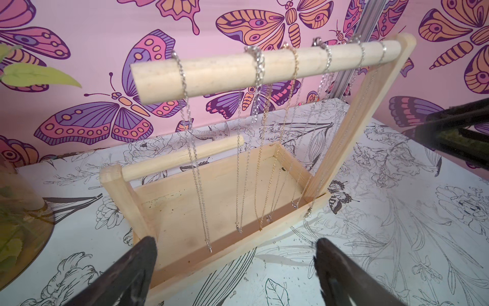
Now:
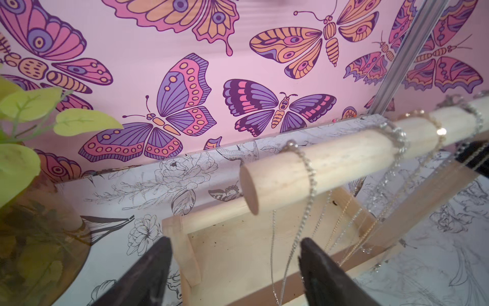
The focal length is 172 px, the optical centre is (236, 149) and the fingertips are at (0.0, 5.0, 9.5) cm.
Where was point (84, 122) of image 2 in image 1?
[36, 75]
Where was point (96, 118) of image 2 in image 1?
[51, 74]
